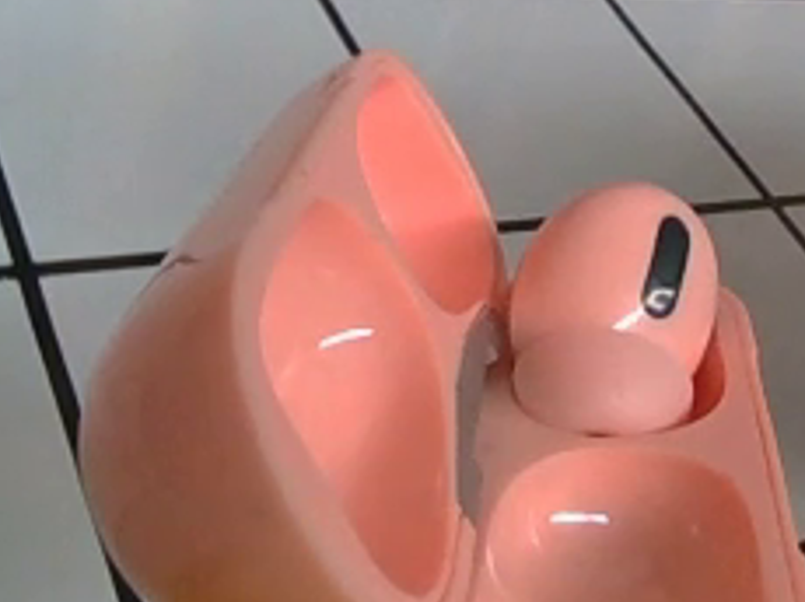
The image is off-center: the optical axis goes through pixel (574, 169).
Tell me the x, y and z of the pink earbud as seen from the camera, in m, with x right, y down, z forward.
=> (0.003, 0.008, 0.096)
